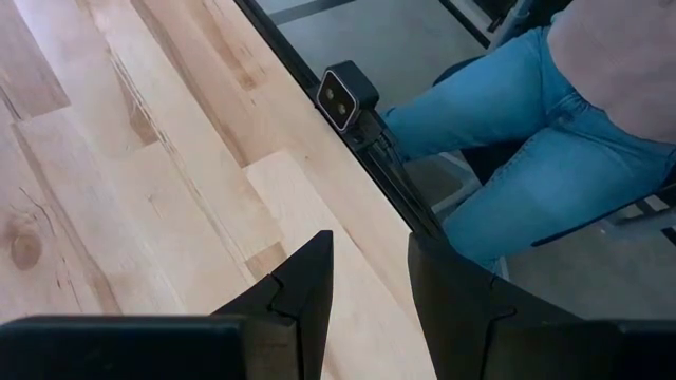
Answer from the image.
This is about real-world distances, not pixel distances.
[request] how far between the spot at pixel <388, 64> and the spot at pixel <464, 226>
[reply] 1.16 m
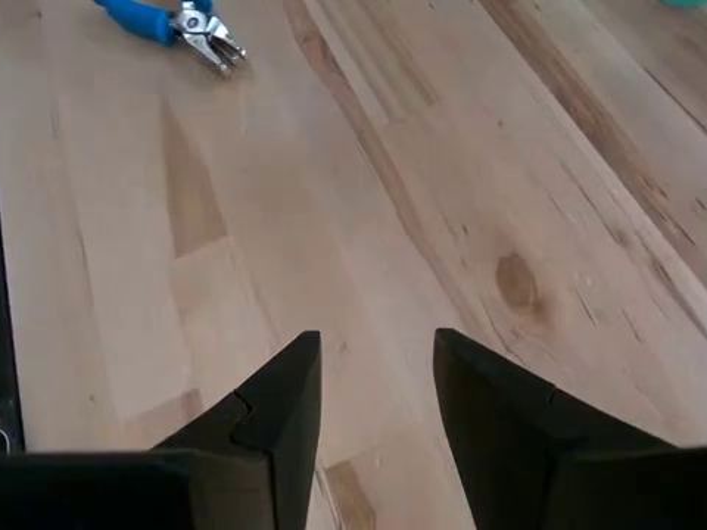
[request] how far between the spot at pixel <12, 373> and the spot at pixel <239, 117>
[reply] 0.19 m
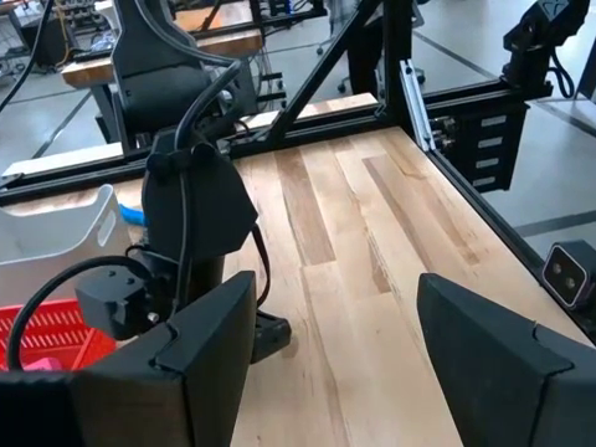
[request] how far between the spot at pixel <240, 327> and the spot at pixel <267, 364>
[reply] 0.30 m
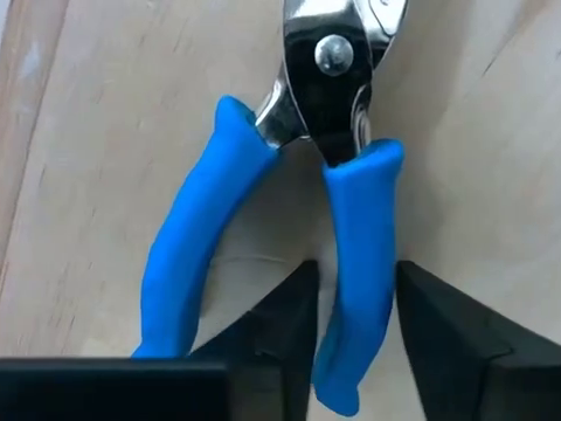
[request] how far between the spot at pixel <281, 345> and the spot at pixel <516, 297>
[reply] 0.07 m
